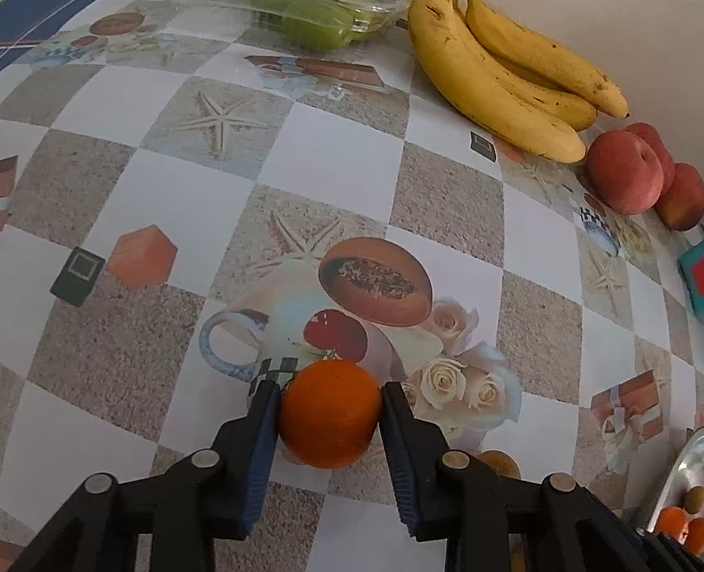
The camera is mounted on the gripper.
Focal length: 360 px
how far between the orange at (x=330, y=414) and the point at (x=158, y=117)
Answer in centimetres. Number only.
17.2
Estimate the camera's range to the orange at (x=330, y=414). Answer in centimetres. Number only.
10.0
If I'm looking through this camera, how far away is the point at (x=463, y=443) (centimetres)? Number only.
14.4
